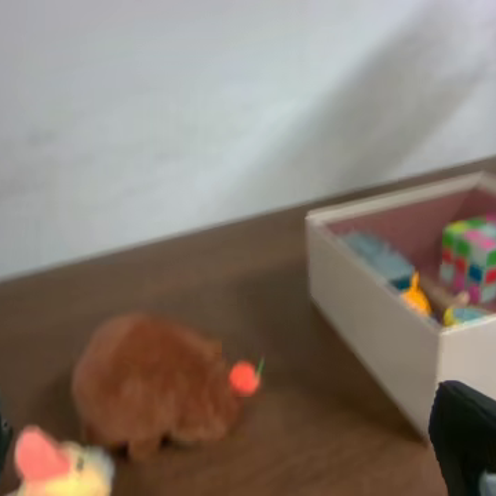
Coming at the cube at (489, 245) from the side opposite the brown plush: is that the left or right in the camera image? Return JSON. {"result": "right"}
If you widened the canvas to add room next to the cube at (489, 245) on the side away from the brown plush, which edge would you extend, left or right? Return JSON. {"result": "right"}
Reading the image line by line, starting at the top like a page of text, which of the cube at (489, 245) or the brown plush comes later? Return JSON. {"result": "the brown plush"}
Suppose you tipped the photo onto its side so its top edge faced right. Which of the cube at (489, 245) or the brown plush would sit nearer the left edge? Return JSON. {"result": "the brown plush"}
